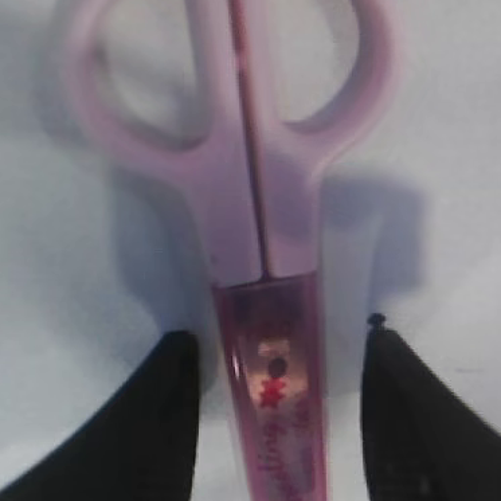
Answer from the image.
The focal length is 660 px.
What move do the gripper fingers need, in their own frame, to reach the pink scissors seen at <249, 180>? No need to be exact.
=> It needs 1 cm to the left, 4 cm up and 1 cm forward.
